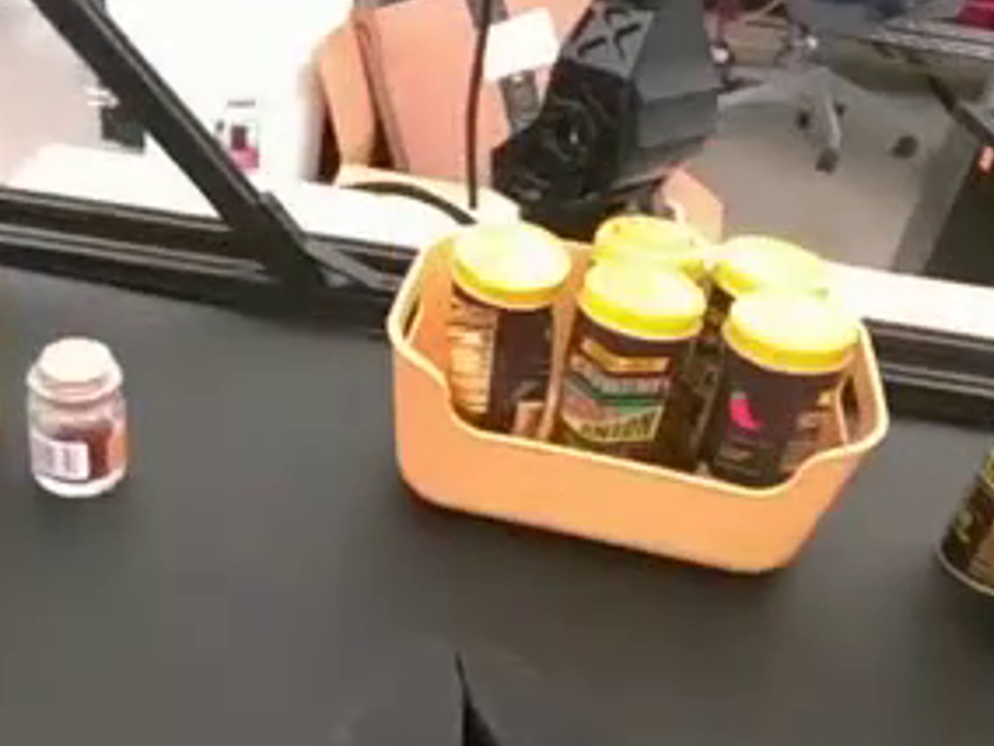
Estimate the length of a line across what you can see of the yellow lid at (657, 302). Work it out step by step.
True size ≈ 4.8 cm
Edge pixels: (587, 288), (703, 311)
Size in the image = √((703 − 587)² + (311 − 288)²) = 118 px
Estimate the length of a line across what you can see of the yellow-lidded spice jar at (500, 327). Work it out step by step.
True size ≈ 4.6 cm
Edge pixels: (445, 323), (550, 332)
Size in the image = √((550 − 445)² + (332 − 323)²) = 105 px
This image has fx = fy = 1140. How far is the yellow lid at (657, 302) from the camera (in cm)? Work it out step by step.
Distance from the camera = focal length × true size ÷ size in the image = 1140 × 4.8 ÷ 118 = 46.4 cm
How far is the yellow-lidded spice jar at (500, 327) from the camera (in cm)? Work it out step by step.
Distance from the camera = focal length × true size ÷ size in the image = 1140 × 4.6 ÷ 105 = 49.9 cm
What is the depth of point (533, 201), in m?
0.578
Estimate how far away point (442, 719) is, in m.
0.088
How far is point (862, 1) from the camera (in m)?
3.170
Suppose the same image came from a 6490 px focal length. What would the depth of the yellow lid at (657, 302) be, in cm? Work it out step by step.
Distance from the camera = focal length × true size ÷ size in the image = 6490 × 4.8 ÷ 118 = 264.0 cm
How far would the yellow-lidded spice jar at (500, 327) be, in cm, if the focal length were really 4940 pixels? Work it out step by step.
Distance from the camera = focal length × true size ÷ size in the image = 4940 × 4.6 ÷ 105 = 216.4 cm
